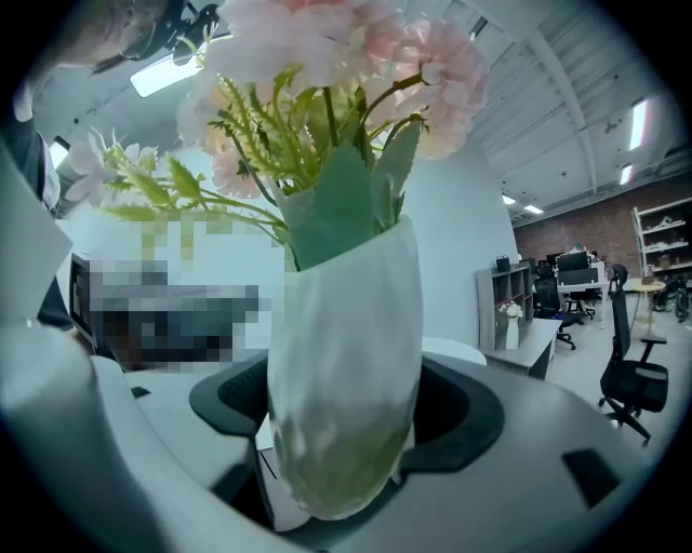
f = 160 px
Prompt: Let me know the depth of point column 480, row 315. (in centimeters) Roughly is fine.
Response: About 105 cm.

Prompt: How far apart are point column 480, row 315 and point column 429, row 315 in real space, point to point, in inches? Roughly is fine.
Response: About 20 in.

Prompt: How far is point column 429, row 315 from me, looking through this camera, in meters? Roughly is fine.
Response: About 0.98 m.

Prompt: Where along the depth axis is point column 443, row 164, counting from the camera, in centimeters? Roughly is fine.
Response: About 119 cm.

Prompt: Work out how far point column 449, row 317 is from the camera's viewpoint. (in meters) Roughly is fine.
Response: About 1.02 m.

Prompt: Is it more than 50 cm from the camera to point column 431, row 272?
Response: Yes.

